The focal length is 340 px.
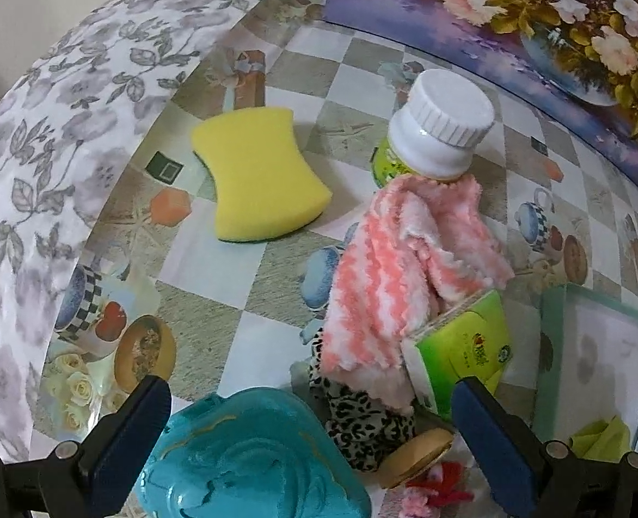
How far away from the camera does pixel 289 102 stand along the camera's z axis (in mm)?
274

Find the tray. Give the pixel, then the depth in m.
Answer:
[553, 345], 0.202 m

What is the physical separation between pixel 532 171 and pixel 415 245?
224mm

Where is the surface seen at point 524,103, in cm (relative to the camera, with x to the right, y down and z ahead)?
(26.2, -20.4, 33.5)

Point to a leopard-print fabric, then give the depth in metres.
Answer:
[360,427], 0.163 metres

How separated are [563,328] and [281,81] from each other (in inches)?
12.46

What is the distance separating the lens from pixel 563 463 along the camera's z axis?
0.176 ft

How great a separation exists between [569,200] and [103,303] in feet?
1.422

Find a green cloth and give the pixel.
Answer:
(599,438)

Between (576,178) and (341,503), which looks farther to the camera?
(576,178)

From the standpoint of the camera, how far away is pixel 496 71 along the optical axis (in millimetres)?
323

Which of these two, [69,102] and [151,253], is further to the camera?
[69,102]

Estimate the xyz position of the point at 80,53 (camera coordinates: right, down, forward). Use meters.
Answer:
(-0.304, -0.277, 0.289)

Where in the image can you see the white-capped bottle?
[436,133]

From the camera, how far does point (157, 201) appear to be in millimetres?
216

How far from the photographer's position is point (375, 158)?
23.1 cm

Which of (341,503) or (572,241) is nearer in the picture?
(341,503)

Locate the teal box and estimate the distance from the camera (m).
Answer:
(251, 492), 0.095 m

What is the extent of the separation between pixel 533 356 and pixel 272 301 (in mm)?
208

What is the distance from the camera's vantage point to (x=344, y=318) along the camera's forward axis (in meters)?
0.172

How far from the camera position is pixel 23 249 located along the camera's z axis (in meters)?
0.197

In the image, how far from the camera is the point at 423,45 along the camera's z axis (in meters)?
0.329

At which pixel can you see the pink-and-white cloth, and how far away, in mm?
(398, 285), 175 mm
